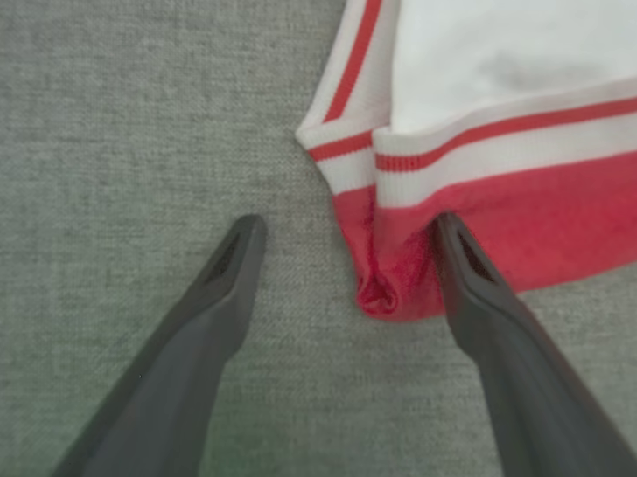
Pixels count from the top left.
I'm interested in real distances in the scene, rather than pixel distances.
distance from the spot at (165, 169) to the spot at (164, 48) is roughly 1.1 inches
The distance separating the spot at (429, 58) and the spot at (556, 309) is roughly 2.7 inches.
Looking through the camera, the spot at (164, 48) is about 3.7 inches away.
In this image, the depth of the spot at (556, 309) is roughly 4.1 inches.
